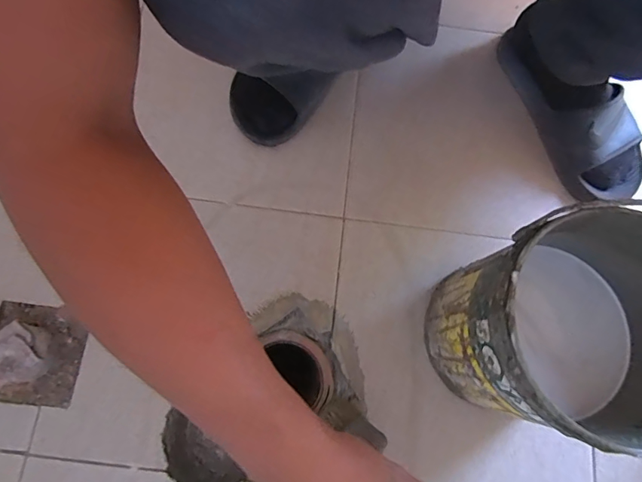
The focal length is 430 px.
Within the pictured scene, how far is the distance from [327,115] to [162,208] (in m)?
0.355

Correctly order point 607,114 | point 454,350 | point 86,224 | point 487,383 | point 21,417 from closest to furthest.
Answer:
point 86,224
point 487,383
point 454,350
point 21,417
point 607,114

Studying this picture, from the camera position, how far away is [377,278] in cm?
50.4

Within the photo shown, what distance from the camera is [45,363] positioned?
0.441 m

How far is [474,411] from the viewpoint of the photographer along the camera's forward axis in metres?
0.476

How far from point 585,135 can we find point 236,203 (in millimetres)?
432

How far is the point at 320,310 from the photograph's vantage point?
1.616 ft

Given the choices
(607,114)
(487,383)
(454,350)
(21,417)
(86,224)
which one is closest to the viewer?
(86,224)

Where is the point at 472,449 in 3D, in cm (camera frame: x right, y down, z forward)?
(16.4, 22.7, 46.7)

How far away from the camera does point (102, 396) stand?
0.456 m

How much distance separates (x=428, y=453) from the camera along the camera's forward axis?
0.458m

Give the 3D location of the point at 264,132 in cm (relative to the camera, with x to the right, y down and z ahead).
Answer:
(-6.8, -13.1, 51.1)

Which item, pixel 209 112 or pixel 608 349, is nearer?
pixel 608 349

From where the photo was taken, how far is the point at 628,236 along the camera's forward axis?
0.366 m

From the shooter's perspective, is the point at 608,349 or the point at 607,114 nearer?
the point at 608,349

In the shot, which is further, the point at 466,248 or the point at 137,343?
the point at 466,248

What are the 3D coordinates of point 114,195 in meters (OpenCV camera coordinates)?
(-0.110, -0.024, 0.223)

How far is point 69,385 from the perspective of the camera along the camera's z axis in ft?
1.519

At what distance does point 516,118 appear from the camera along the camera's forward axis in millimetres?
575

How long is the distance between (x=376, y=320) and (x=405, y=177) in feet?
0.600

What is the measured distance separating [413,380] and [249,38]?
1.318 ft

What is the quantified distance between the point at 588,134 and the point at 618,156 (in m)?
0.052

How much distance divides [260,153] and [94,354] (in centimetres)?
30.1
